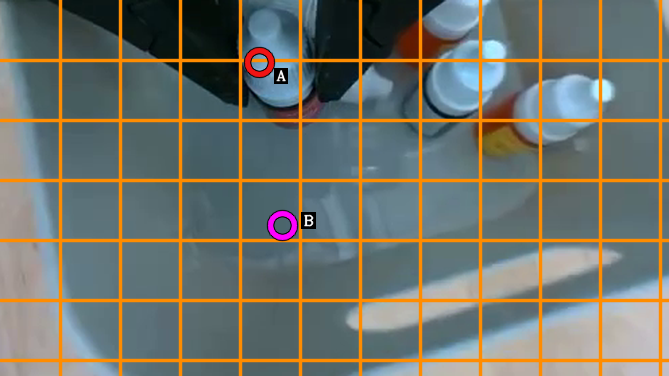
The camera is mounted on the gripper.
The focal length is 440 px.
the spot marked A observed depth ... 0.086 m
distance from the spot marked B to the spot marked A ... 0.059 m
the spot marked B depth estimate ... 0.132 m
